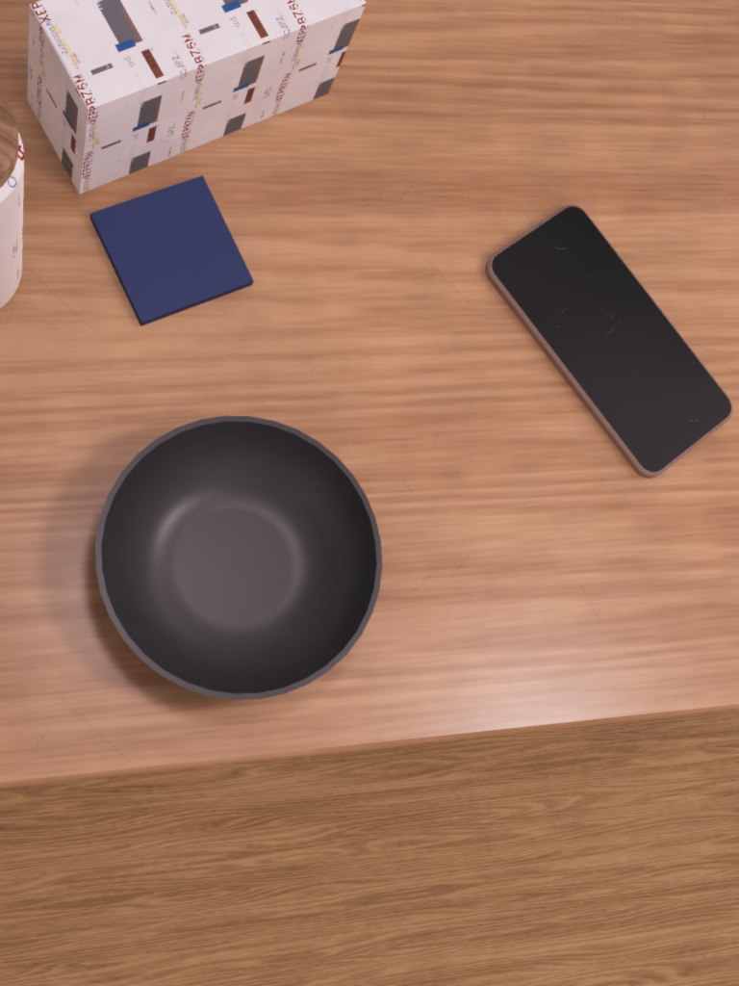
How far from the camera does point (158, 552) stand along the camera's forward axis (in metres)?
0.710

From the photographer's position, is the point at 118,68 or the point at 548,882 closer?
the point at 118,68

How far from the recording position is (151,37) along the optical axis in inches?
26.76

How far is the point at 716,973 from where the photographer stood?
4.635 feet

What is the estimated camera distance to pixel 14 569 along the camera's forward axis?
69.4 cm

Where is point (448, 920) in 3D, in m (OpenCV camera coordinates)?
(0.078, 0.421, 1.359)

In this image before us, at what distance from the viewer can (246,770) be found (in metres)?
1.345

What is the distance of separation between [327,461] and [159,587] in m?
0.108

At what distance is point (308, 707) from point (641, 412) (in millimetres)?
258

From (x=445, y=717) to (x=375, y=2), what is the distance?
42.5 centimetres

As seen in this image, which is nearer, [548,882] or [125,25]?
[125,25]

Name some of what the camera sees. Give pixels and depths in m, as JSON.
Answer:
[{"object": "box", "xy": [173, 73], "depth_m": 0.678}, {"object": "tile", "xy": [171, 249], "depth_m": 0.749}]

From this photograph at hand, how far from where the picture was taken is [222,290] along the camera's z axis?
2.464ft

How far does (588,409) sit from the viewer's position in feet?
2.601

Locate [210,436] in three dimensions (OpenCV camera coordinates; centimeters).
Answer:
(-8.2, -2.9, 70.9)

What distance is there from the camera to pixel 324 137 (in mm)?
795

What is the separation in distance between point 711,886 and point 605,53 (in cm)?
91.7

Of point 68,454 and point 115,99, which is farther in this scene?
point 68,454
